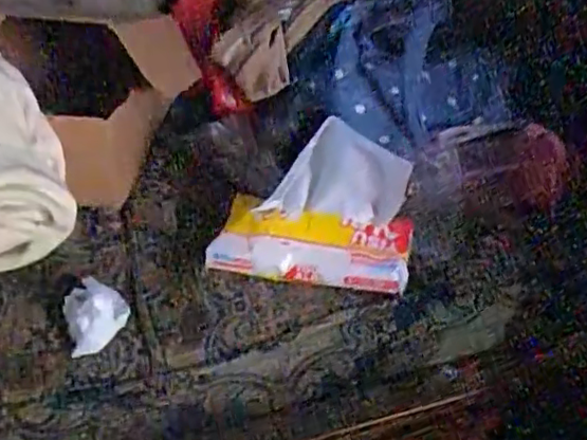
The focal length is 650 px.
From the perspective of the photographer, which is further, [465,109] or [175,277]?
[465,109]

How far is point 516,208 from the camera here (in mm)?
619

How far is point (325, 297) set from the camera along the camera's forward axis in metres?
0.57

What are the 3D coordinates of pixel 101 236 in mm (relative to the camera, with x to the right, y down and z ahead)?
(-184, 16, 631)

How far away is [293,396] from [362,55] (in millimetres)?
363

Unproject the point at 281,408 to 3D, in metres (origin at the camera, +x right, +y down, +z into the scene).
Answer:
(-0.009, 0.156, 0.537)

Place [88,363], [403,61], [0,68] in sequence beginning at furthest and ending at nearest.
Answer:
1. [403,61]
2. [0,68]
3. [88,363]

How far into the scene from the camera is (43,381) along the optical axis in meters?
0.49

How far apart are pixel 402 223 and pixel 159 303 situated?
231 millimetres

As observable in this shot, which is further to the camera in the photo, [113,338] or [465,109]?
[465,109]

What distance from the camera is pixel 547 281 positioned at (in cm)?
58.8

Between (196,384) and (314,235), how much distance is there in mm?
161

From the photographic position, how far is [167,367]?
1.707 ft

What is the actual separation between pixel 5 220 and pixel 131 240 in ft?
0.43

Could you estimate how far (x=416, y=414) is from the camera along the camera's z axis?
1.796ft

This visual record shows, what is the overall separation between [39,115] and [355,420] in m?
0.38

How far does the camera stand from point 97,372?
50.4 centimetres

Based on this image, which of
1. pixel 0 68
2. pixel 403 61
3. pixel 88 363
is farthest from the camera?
pixel 403 61

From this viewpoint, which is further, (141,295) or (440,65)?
(440,65)

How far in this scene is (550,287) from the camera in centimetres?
58.4

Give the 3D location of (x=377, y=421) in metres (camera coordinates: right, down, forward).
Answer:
(0.070, 0.169, 0.543)

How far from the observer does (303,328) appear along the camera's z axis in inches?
21.92

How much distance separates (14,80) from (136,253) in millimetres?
181
